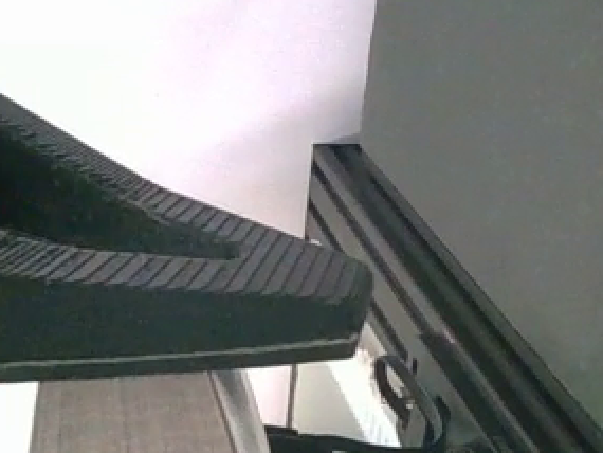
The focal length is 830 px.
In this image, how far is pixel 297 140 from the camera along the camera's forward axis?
0.591m

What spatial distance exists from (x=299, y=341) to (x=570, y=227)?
0.234m

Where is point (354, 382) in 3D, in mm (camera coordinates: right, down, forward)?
(34, 98, 516)

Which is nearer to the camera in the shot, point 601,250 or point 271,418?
point 601,250

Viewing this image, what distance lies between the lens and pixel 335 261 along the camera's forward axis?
0.095 meters

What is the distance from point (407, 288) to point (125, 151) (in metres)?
0.229

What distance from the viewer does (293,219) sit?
0.624 m

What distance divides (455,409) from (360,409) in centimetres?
14.8

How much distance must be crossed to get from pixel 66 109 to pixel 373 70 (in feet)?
0.648

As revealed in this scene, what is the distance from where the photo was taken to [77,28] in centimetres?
52.0

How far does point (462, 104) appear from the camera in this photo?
0.376m

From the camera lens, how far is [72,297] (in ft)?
0.260

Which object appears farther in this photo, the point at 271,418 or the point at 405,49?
the point at 271,418

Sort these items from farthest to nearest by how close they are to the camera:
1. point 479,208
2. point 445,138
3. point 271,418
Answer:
point 271,418, point 445,138, point 479,208

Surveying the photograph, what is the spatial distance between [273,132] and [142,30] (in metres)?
0.109

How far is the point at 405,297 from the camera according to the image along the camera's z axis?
0.439 metres

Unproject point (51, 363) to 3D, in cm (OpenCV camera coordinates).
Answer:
(-2.3, 1.3, 8.0)

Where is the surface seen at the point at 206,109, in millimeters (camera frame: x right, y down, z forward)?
(-61, -76, 564)

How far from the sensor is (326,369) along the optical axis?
592 millimetres

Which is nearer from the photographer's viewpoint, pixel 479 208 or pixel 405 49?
pixel 479 208

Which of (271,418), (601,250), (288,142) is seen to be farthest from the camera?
(271,418)

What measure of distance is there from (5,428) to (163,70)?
28.9 centimetres

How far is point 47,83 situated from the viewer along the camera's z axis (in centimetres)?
53.2
